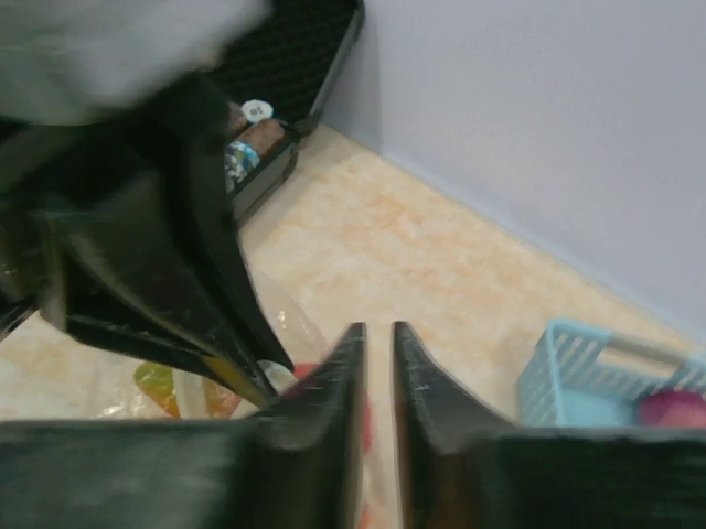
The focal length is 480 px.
What depth would a depth sensor at the camera report for the surface at x=626, y=41? (Unit: millimeters) Answer: ~484 mm.
Which one is less deep in the scene, the surface at x=59, y=303 or the surface at x=329, y=342? Answer: The surface at x=59, y=303.
Which is further into the scene, the surface at x=248, y=374 or the surface at x=40, y=257? Answer: The surface at x=248, y=374.
please estimate depth for the surface at x=557, y=305
(Unit: millimeters) Answer: ~562 mm.
How far away does the surface at x=504, y=211 sit from the point where this was shot? (Unit: millimeters) Answer: ~671 mm.
Using depth, how far is the surface at x=248, y=374 from the surface at x=40, y=257? (Unit: millimeters) Answer: ~78 mm.
